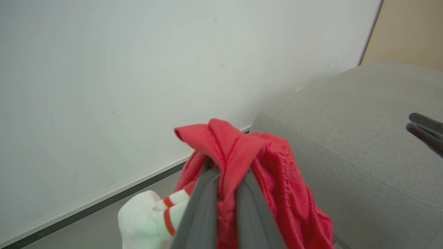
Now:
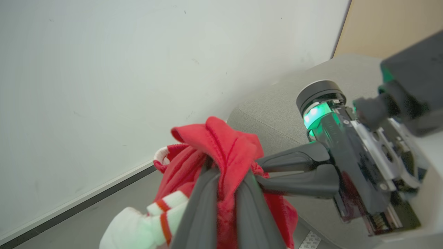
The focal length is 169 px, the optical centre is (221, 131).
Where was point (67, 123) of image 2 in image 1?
[107, 122]
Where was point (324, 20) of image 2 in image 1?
[353, 26]
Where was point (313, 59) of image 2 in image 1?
[340, 65]
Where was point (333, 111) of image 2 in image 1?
moved
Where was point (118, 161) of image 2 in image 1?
[147, 160]
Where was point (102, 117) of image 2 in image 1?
[137, 117]
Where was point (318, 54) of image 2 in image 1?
[346, 60]
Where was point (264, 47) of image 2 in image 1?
[290, 53]
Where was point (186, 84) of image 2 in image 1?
[213, 89]
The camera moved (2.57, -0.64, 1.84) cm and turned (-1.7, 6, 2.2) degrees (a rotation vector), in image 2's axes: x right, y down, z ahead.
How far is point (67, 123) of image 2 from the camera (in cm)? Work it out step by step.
Match in image 1: (107, 122)
Lens distortion: too large to triangulate
Estimated depth ≈ 48.6 cm
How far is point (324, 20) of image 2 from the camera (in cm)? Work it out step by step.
Match in image 1: (353, 26)
Lens distortion: too large to triangulate
Estimated depth ≈ 114.8 cm
